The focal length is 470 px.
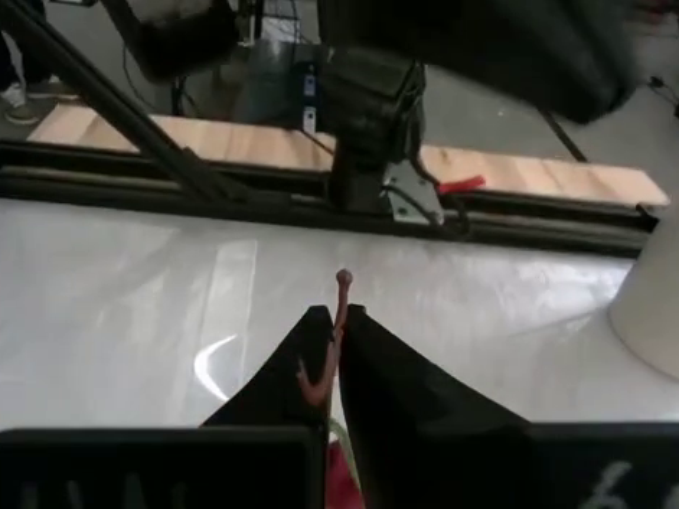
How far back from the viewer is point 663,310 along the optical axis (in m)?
0.36

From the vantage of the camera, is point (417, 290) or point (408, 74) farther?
point (417, 290)

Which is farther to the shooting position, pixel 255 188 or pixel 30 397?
pixel 255 188

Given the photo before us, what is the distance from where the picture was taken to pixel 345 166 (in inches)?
15.98

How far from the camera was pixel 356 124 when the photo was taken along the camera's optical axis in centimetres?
37.3

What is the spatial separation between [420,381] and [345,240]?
357 mm

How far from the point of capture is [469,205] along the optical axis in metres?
0.47

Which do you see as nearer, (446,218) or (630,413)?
(630,413)

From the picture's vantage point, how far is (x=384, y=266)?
1.352 ft

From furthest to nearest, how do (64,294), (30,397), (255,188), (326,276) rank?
(255,188)
(326,276)
(64,294)
(30,397)

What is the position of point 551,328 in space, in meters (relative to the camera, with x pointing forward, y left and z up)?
(0.391, -0.168, -0.059)

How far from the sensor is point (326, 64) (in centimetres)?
35.9

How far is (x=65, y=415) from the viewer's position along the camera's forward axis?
0.878 ft

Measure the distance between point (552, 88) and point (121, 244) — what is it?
0.35 meters

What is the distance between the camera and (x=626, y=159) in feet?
8.06

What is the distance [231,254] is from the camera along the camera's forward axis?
1.277ft

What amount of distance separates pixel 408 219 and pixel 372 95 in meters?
0.13

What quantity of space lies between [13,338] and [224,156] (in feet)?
0.83

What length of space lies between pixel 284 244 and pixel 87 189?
0.18 metres

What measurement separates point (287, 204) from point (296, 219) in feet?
0.06

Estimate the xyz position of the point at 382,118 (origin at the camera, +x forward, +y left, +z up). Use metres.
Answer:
(0.363, -0.032, 0.103)

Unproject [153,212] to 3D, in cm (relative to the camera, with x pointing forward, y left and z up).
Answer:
(41.1, 16.7, 3.8)

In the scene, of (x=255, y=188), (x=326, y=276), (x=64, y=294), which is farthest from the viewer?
(x=255, y=188)
